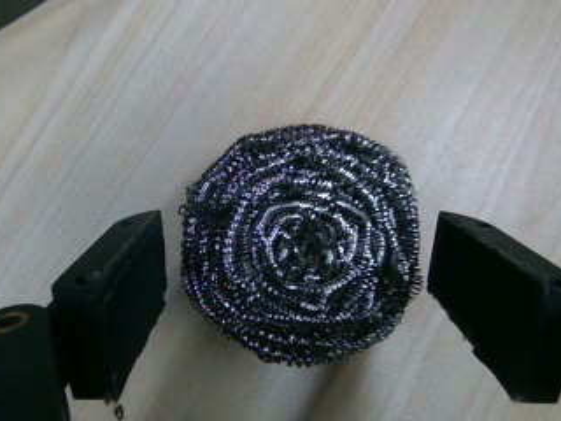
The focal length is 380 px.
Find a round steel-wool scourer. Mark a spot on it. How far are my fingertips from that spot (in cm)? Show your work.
Where the fingertips would meet: pixel (297, 236), depth ≈ 11.4 cm
Round steel-wool scourer: pixel (302, 281), depth ≈ 8.1 cm
Forward = object depth - fingertip depth = 8.1 - 11.4 = -3.3 cm
Right of the fingertips ≈ -0.2 cm
Down from the fingertips ≈ 0.7 cm
Straight-line distance = √(forward² + right² + down²) = √((-3.3)² + (-0.2)² + 0.7²) = 3.4 cm
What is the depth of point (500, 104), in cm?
13.1
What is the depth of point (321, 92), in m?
0.13
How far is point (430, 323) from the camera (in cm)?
12.0
